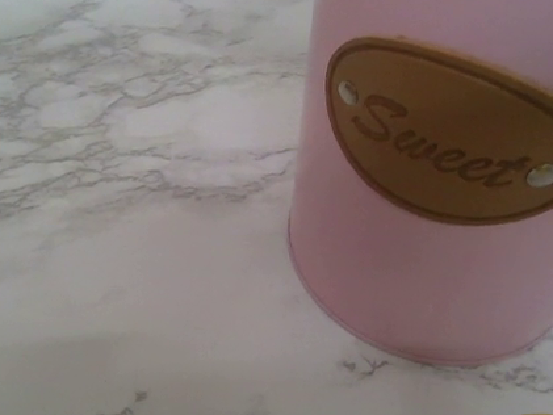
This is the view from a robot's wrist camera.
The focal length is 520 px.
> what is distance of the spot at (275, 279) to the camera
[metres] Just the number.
0.186
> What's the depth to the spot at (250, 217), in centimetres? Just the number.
20.6
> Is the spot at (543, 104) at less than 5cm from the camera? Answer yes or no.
No.
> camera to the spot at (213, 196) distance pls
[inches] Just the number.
8.4
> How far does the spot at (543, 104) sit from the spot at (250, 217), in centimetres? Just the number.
12.8
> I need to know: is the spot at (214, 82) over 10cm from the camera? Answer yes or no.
Yes.
